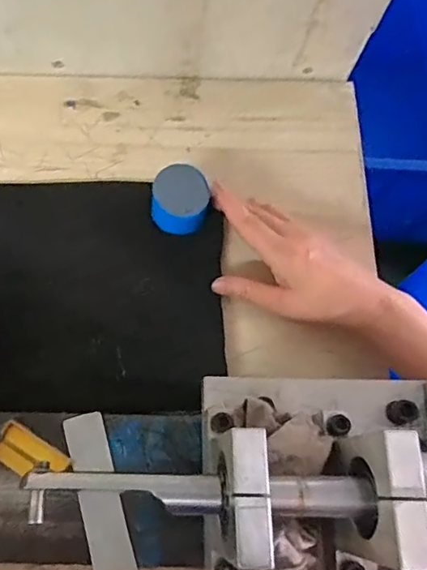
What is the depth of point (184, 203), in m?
0.428
